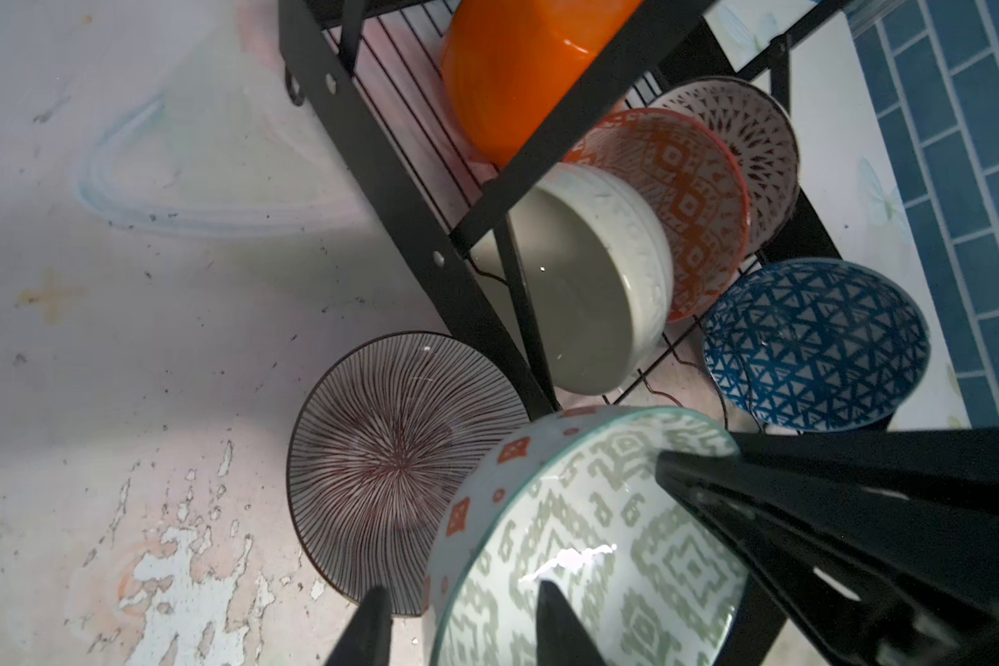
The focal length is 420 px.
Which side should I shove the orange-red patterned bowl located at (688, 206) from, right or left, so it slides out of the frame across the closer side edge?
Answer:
Left.
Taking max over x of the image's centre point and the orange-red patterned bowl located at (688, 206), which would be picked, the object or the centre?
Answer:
The object.
